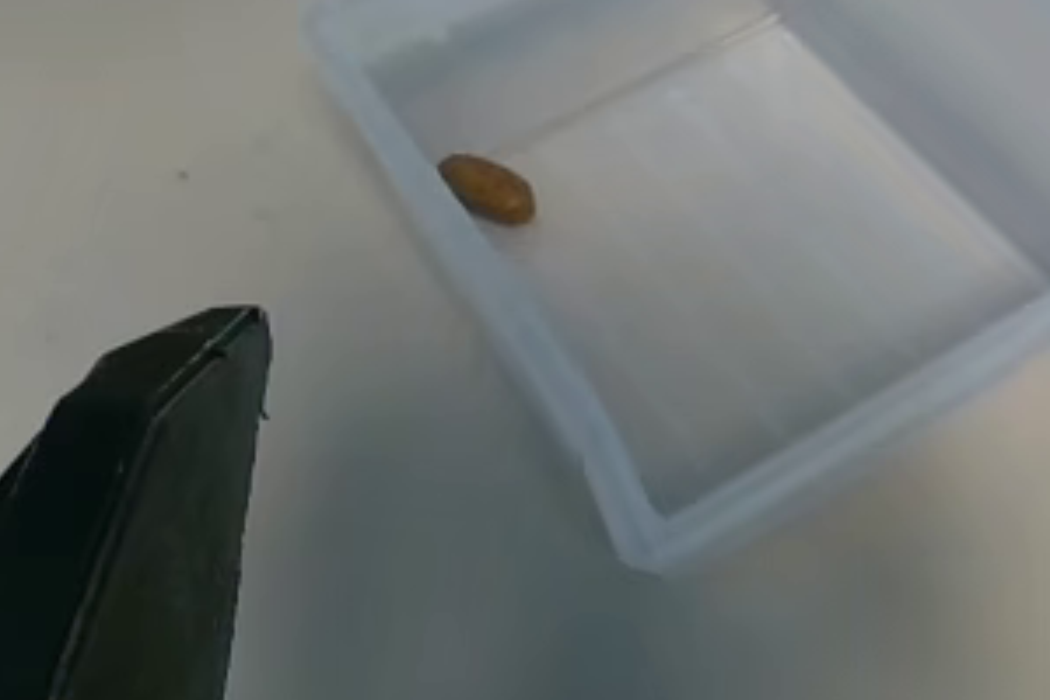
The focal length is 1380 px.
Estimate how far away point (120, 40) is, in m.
0.297
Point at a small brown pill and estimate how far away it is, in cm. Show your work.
Pixel: (488, 190)
Opposite edges: (438, 164), (535, 213)
Apparent size = sqrt((535 - 438)^2 + (213 - 164)^2) = 109 px
Physical size: about 2.0 cm
Depth = focal length * physical size / apparent size = 1380 * 2.0 / 109 = 25.3 cm
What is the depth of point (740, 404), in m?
0.220
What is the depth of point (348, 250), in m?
0.251
